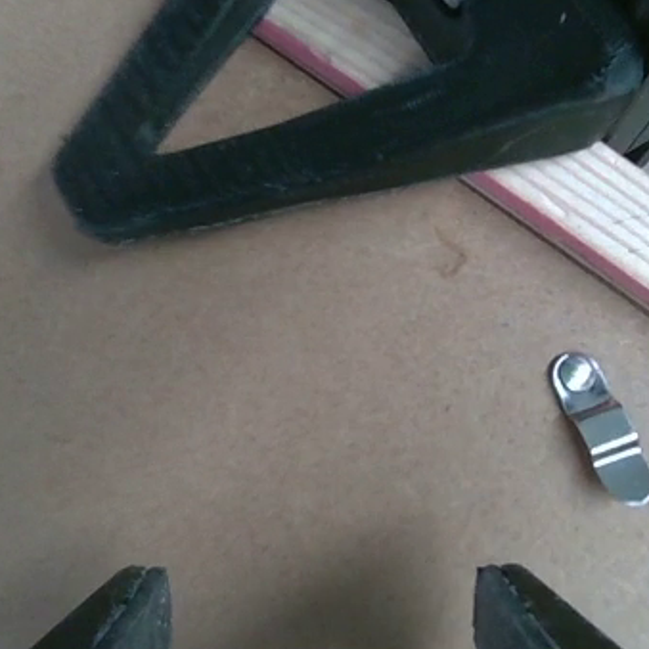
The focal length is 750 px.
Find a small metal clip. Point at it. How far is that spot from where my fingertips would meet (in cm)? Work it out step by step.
Where the fingertips would meet: pixel (323, 608), depth ≈ 9.5 cm
Small metal clip: pixel (581, 383), depth ≈ 11.2 cm
Ahead = object depth - fingertip depth = 11.2 - 9.5 = 1.7 cm
Right of the fingertips ≈ 3.9 cm
Down from the fingertips ≈ -2.8 cm
Total distance = sqrt(ahead^2 + right^2 + down^2) = sqrt(1.7^2 + 3.9^2 + (-2.8)^2) = 5.1 cm
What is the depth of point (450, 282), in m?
0.12
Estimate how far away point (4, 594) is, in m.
0.11
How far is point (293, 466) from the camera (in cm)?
11.4
